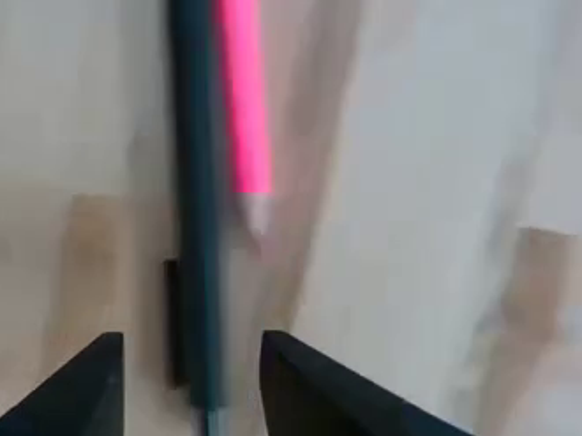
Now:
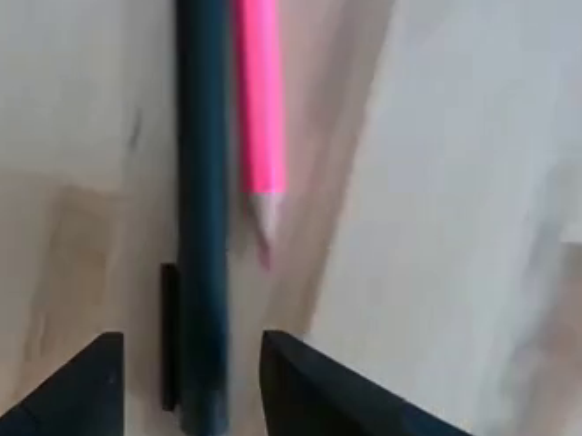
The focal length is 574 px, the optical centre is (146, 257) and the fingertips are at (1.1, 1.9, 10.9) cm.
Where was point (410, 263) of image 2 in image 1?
[383, 254]
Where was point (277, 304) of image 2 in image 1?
[267, 293]
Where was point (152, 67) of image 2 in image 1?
[148, 82]
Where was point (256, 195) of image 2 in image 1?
[244, 196]
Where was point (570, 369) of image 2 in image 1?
[526, 339]
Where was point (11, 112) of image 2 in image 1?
[24, 129]
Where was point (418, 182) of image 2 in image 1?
[389, 180]
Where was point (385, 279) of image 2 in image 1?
[362, 269]
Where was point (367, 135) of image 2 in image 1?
[342, 137]
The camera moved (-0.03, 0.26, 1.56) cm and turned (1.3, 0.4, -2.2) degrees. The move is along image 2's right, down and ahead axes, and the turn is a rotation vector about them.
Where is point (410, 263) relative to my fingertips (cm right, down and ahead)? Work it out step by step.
Match in image 1: (383, 254)
Lens distortion: small
Without the rotation = (383, 254) rotated by (-1.3, -0.4, 2.2) degrees = (378, 276)
Parallax in x = 378 - 410 = -32 px
Pixels from centre = 378 - 146 = 232 px
Depth = (focal length * move right - pixels from centre * move ahead) / parallax = (574 * (-0.03) - 232 * 1.56) / (-32) = (-17.22 - 361.92) / (-32) = -379.14 / (-32) = 11.8 cm
Right of the camera = (x - centre x) * depth / focal length = (410 - 146) * 11.8 / 574 = 5.4 cm
Down from the camera = (y - centre y) * depth / focal length = (263 - 257) * 11.8 / 574 = 0.1 cm
From the fingertips = (right, down, depth) - fingertips = (5.4, 0.1, 11.8) - (1.1, 1.9, 10.9) = (4.3, -1.8, 0.9) cm
Is that point where the fingertips would close? maybe
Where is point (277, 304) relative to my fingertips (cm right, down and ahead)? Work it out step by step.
Match in image 1: (267, 293)
Lens distortion: small
Without the rotation = (267, 293) rotated by (-1.3, -0.4, 2.2) degrees = (261, 311)
Parallax in x = 261 - 277 = -16 px
Pixels from centre = 261 - 146 = 115 px
Depth = (focal length * move right - pixels from centre * move ahead) / parallax = (574 * (-0.03) - 115 * 1.56) / (-16) = (-17.22 - 179.4) / (-16) = -196.62 / (-16) = 12.3 cm
Right of the camera = (x - centre x) * depth / focal length = (277 - 146) * 12.3 / 574 = 2.8 cm
Down from the camera = (y - centre y) * depth / focal length = (304 - 257) * 12.3 / 574 = 1.0 cm
From the fingertips = (right, down, depth) - fingertips = (2.8, 1.0, 12.3) - (1.1, 1.9, 10.9) = (1.7, -0.9, 1.4) cm
Is that point where the fingertips would close? no
